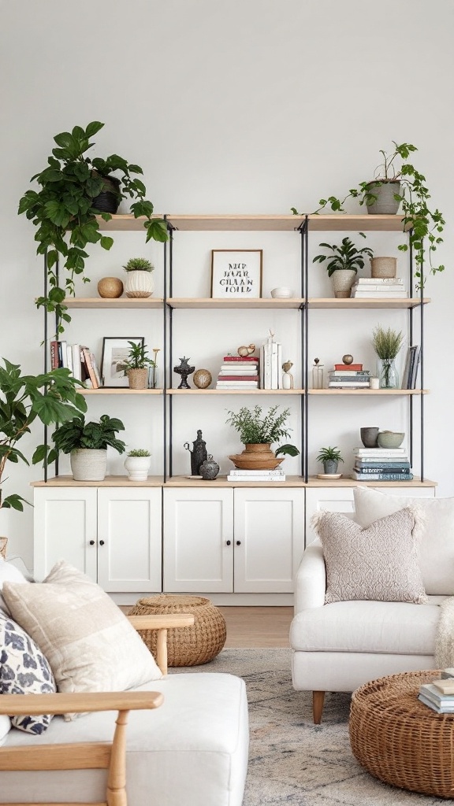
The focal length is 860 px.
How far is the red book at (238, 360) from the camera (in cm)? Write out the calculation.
Edges: (223, 357), (258, 361)
Real size ≈ 21.6 cm
Size in the image = √((258 - 223)² + (361 - 357)²) = 35 px
Distance = focal length · real size / size in the image = 860 · 21.6 / 35 = 530.7 cm
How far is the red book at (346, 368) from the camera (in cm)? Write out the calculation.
Edges: (333, 367), (362, 367)
Real size ≈ 17.4 cm
Size in the image = 362 - 333 = 29 px
Distance = focal length · real size / size in the image = 860 · 17.4 / 29 = 516.0 cm
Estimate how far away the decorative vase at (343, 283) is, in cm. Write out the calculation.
Edges: (343, 269), (343, 298)
Real size ≈ 17.8 cm
Size in the image = 298 - 269 = 29 px
Distance = focal length · real size / size in the image = 860 · 17.8 / 29 = 527.9 cm
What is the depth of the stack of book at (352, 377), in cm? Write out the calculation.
Edges: (328, 376), (370, 376)
Real size ≈ 25.3 cm
Size in the image = 370 - 328 = 42 px
Distance = focal length · real size / size in the image = 860 · 25.3 / 42 = 518.0 cm
